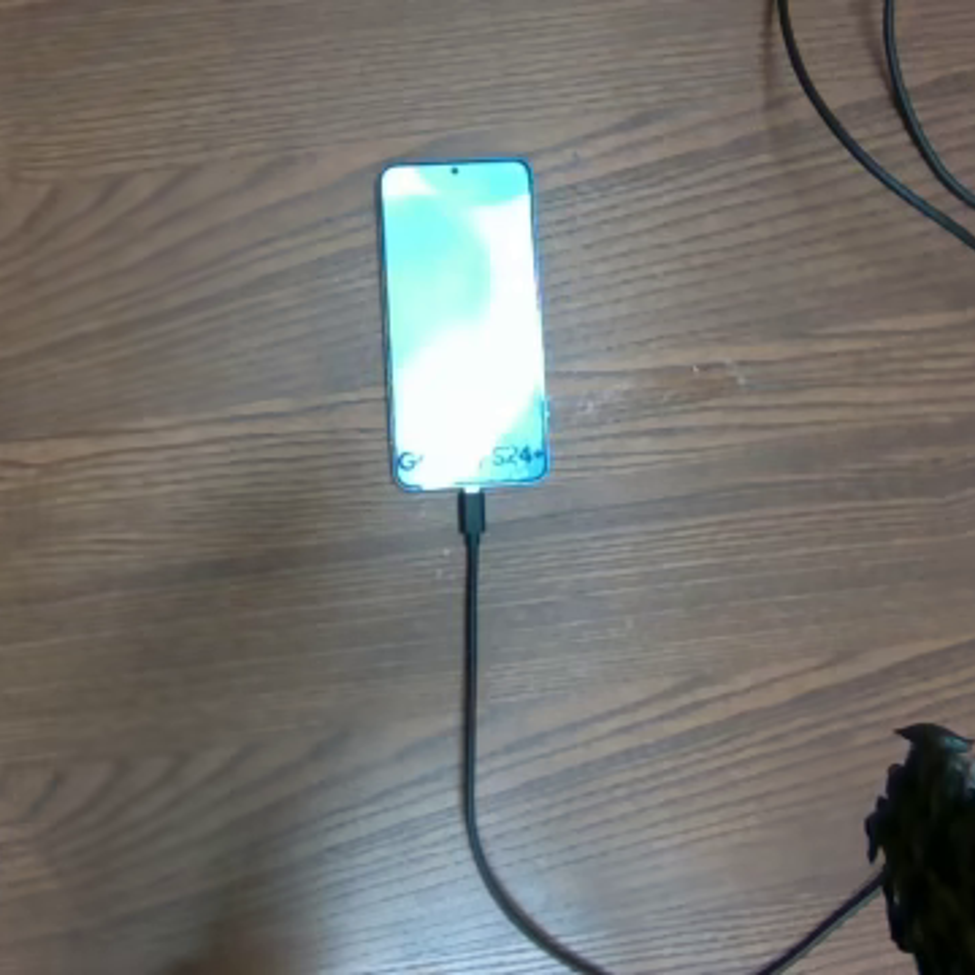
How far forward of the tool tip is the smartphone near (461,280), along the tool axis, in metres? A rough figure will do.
0.36 m
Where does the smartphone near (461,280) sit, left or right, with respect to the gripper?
right
